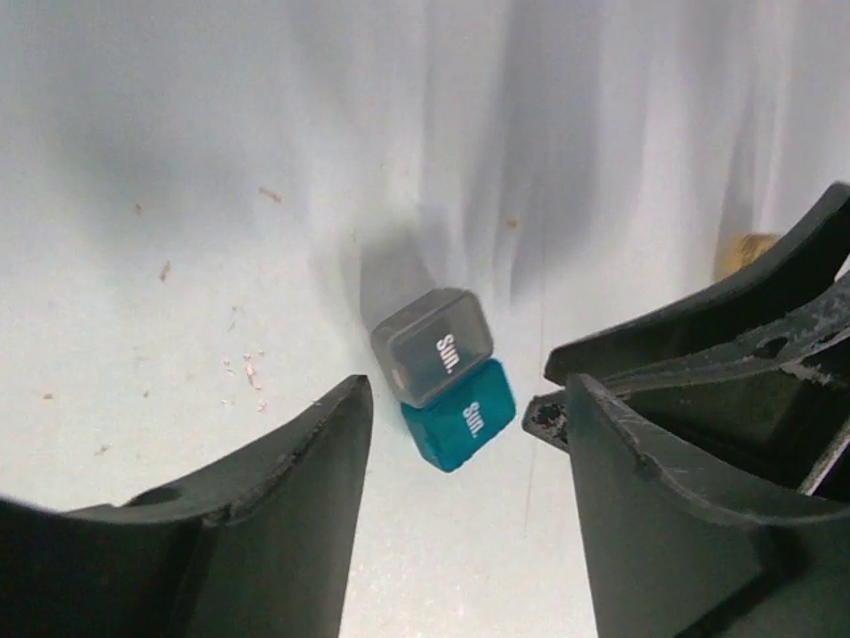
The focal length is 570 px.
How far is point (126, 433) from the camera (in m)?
0.157
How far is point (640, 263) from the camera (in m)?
0.297
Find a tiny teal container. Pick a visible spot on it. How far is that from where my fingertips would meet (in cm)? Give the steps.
Where the fingertips would meet: at (467, 393), depth ≈ 14.9 cm
Tiny teal container: at (456, 424), depth ≈ 20.4 cm
Ahead = object depth − fingertip depth = 20.4 − 14.9 = 5.5 cm
Right of the fingertips ≈ -0.5 cm
Down from the fingertips ≈ 1.8 cm
Distance = √(ahead² + right² + down²) = √(5.5² + (-0.5)² + 1.8²) = 5.8 cm
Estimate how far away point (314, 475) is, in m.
0.097
